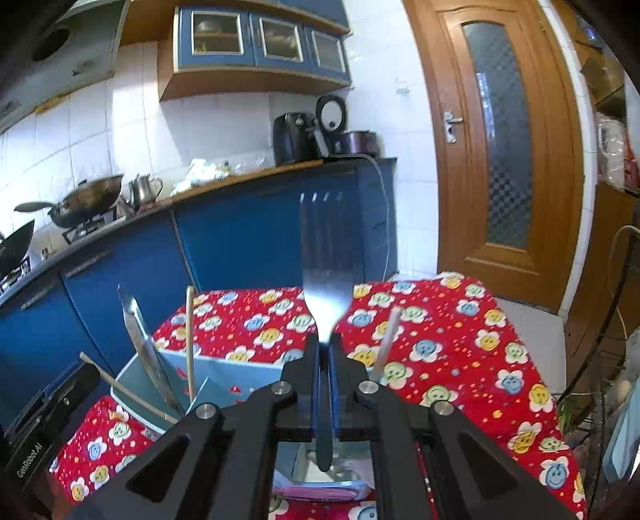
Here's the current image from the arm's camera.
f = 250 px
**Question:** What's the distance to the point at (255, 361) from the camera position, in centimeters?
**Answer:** 29.1 centimeters

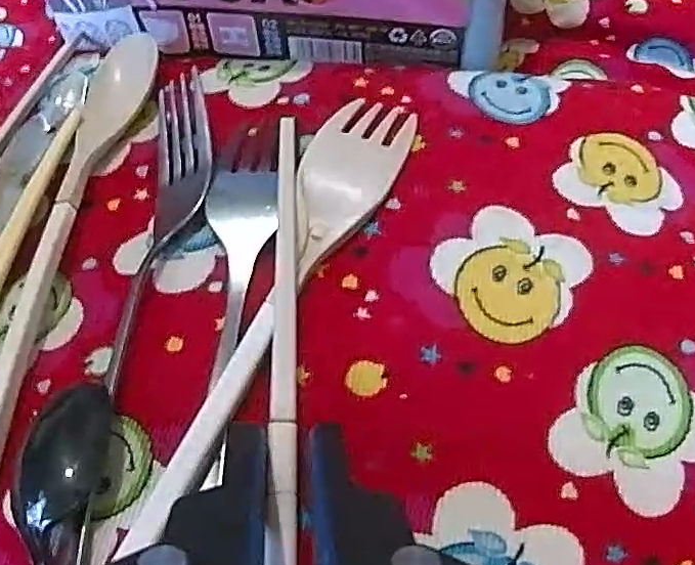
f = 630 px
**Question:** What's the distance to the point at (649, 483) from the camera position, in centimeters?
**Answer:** 11.9 centimeters

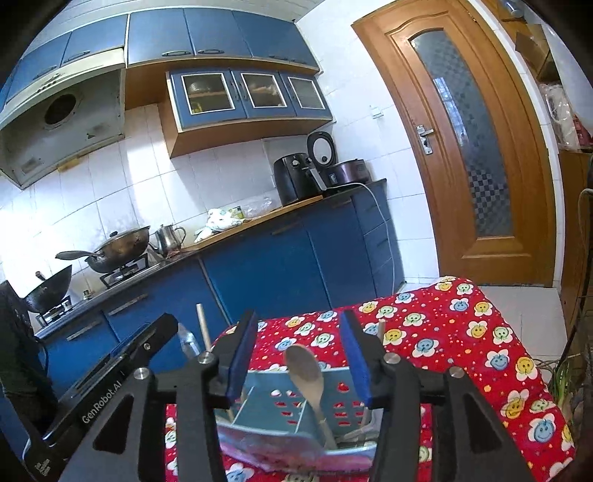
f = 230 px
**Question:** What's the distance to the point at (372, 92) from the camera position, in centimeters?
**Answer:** 112.7 centimeters

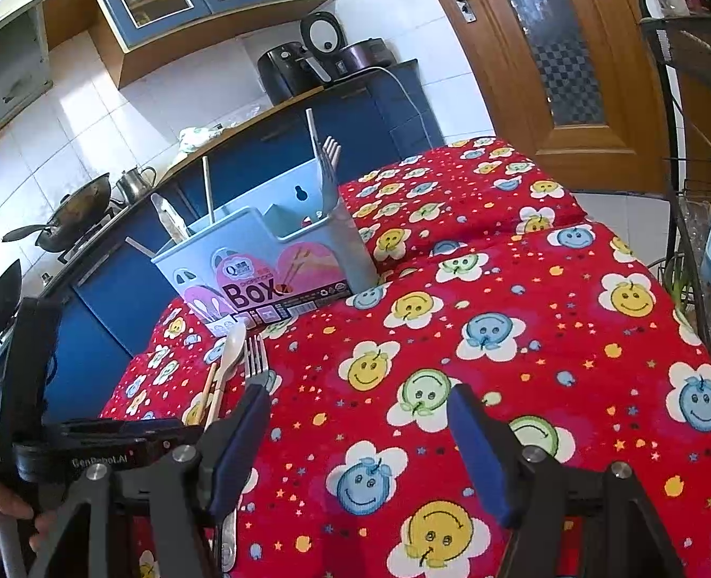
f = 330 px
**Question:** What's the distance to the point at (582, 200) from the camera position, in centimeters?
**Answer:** 116.0 centimeters

